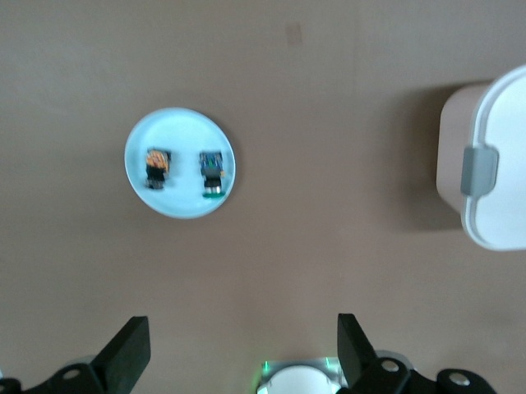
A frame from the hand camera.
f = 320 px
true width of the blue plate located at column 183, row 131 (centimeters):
18.8
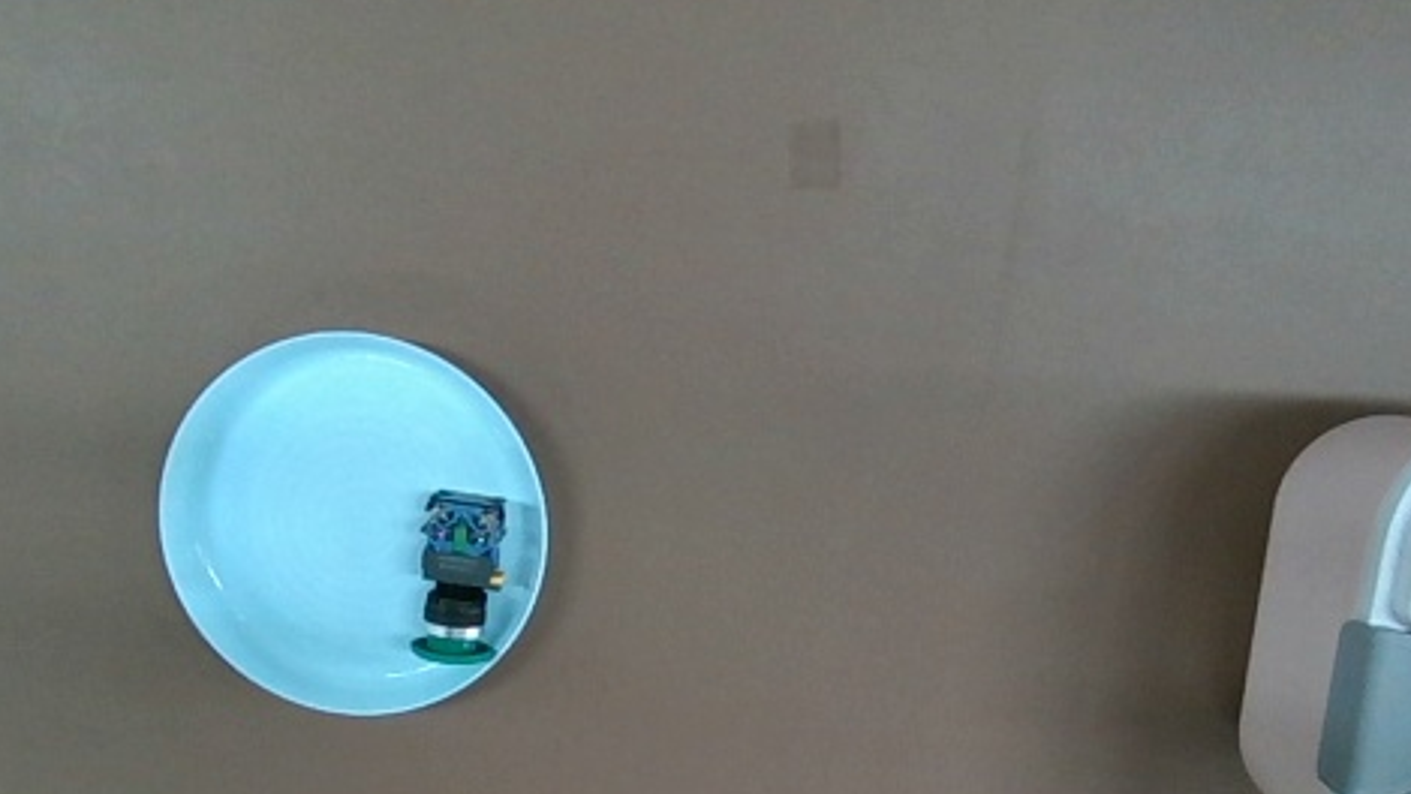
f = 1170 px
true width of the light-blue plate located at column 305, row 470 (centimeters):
18.4
